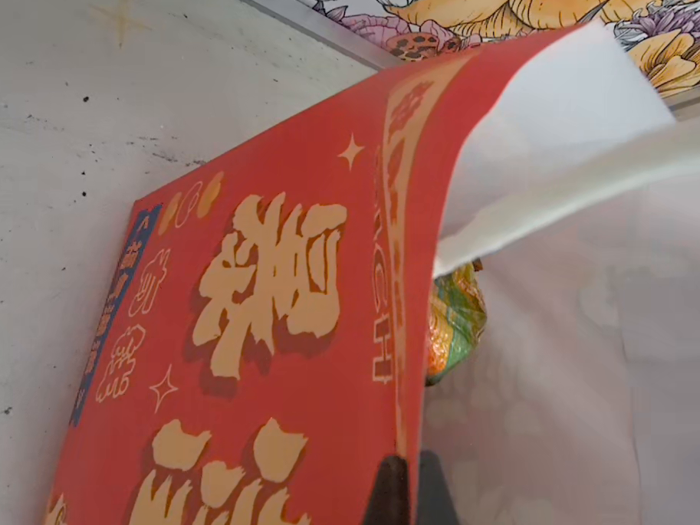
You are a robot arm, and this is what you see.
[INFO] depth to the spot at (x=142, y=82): 32.1 cm
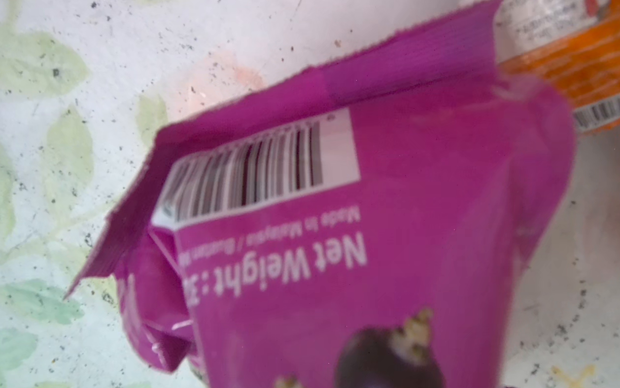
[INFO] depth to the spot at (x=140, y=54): 14.8 cm
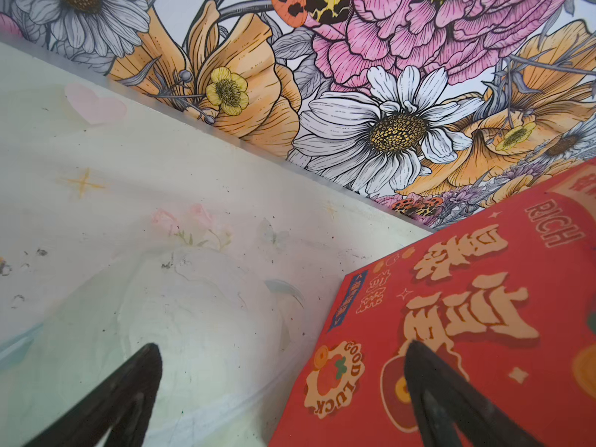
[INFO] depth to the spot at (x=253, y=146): 40.3 cm
